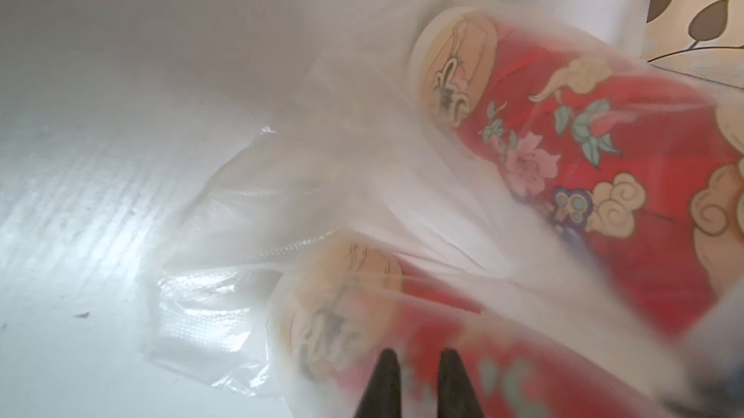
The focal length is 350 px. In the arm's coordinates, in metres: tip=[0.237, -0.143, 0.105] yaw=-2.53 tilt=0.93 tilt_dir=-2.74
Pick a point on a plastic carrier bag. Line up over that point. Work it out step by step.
Plastic carrier bag: at (650, 241)
Going straight down, the gripper lands at: (422, 367)
Offset right in the picture ≈ 0.056 m
Offset up in the picture ≈ 0.023 m
Picture right, in the arm's axes = (cos(yaw), sin(yaw)) = (cos(-2.53), sin(-2.53)) = (-0.819, -0.574)
Picture up, in the arm's axes = (-sin(yaw), cos(yaw)) = (0.574, -0.819)
Move = offset right × picture right + offset up × picture up = 0.056 × (-0.819, -0.574) + 0.023 × (0.574, -0.819) = (-0.033, -0.051) m
Goal = tip + move = (0.237, -0.143) + (-0.033, -0.051) = (0.204, -0.194) m
Distance to move = √((-0.033)² + (-0.051)²) = 0.061 m
Lined up to begin with (within 0.02 m)? 0.061 ≥ 0.02, so no
